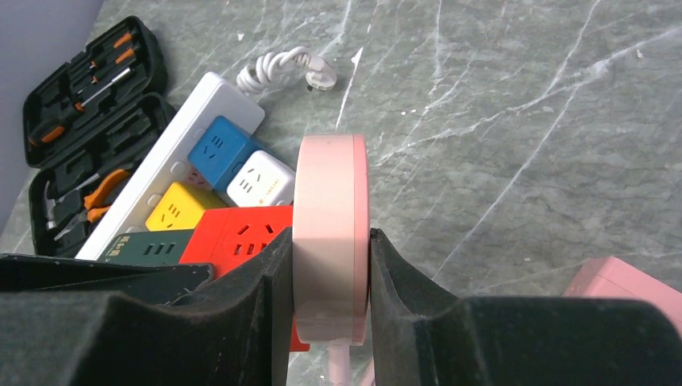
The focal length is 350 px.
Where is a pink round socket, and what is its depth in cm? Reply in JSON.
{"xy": [330, 235], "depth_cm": 12.5}
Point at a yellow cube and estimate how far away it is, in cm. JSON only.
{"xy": [186, 201], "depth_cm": 35.3}
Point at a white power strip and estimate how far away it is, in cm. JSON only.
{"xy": [216, 100], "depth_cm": 35.3}
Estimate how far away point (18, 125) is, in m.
0.56
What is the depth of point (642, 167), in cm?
27.9
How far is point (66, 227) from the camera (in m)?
0.46
